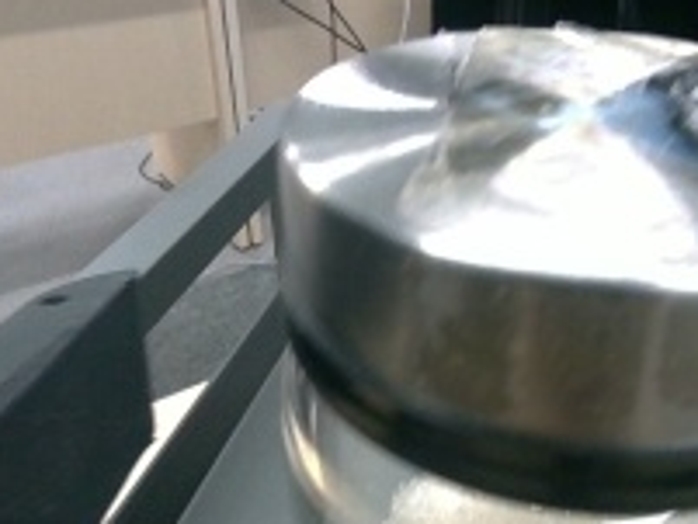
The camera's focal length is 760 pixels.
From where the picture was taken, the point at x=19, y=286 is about 5.1 ft away.
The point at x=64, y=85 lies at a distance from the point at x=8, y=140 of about 0.4 ft.
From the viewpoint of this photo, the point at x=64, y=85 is 4.3 ft away.
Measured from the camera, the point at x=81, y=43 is 4.3 ft away.
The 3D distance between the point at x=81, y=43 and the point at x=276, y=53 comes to 1.1 ft.
